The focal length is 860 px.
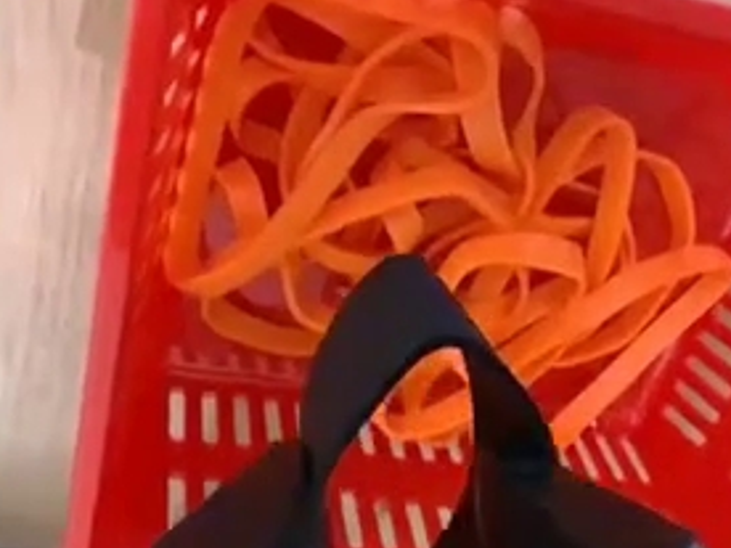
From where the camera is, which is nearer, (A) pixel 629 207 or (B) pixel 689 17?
(B) pixel 689 17

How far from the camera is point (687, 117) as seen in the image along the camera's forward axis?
0.185 m

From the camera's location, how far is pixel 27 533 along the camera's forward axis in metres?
0.202

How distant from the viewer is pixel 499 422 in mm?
103

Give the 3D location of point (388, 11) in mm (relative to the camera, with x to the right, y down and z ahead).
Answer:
(3, -37, 125)

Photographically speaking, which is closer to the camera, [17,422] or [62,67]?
[62,67]

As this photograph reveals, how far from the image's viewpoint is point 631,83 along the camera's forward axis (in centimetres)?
17.9

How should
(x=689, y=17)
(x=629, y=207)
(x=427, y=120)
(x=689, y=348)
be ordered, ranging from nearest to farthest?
1. (x=689, y=17)
2. (x=427, y=120)
3. (x=629, y=207)
4. (x=689, y=348)

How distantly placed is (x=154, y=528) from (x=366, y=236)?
0.067 metres

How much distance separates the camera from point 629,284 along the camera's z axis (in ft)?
0.588

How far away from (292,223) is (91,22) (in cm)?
5.3

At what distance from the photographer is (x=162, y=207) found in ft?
0.460

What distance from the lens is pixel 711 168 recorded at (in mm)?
192

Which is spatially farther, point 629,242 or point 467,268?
point 629,242

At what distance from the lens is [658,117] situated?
184mm

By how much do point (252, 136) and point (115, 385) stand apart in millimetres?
57

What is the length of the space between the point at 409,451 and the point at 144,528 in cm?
6.4

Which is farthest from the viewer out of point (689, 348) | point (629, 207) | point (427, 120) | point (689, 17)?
point (689, 348)

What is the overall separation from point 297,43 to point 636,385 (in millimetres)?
123

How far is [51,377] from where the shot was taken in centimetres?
18.4

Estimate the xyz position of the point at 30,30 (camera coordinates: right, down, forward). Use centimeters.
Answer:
(-6.0, -4.3, 15.2)

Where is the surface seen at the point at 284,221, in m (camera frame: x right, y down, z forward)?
(-0.014, -0.009, 0.142)
